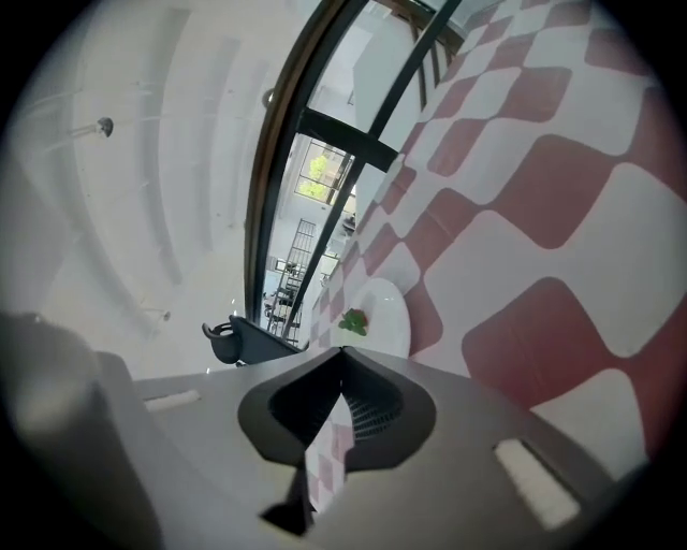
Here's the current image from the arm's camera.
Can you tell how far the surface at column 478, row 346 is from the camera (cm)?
9.6 cm
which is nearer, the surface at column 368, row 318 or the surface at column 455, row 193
The surface at column 455, row 193
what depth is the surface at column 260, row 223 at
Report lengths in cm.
46.2 cm
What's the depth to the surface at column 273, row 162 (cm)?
35.1 cm
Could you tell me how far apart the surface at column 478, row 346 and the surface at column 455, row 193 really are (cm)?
15.3 cm
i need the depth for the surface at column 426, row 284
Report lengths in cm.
16.5 cm
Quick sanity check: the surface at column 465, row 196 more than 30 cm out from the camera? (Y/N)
N
